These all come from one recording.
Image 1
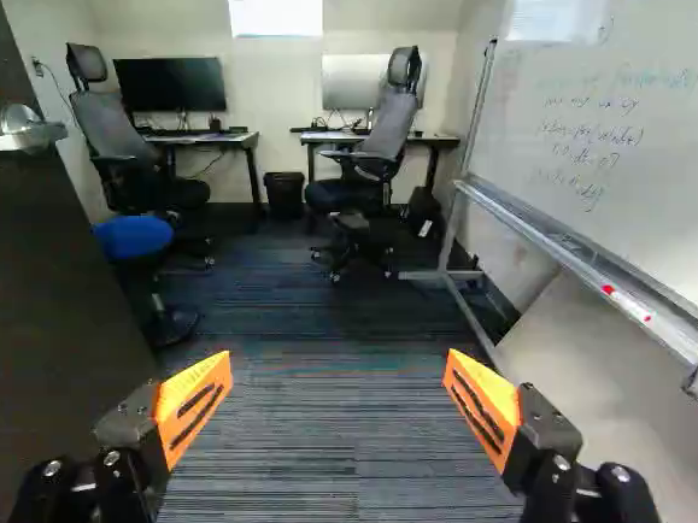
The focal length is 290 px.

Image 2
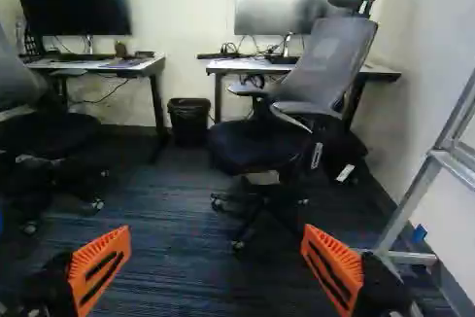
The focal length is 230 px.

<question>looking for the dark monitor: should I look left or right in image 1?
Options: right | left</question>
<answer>left</answer>
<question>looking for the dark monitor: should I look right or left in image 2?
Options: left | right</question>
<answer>left</answer>
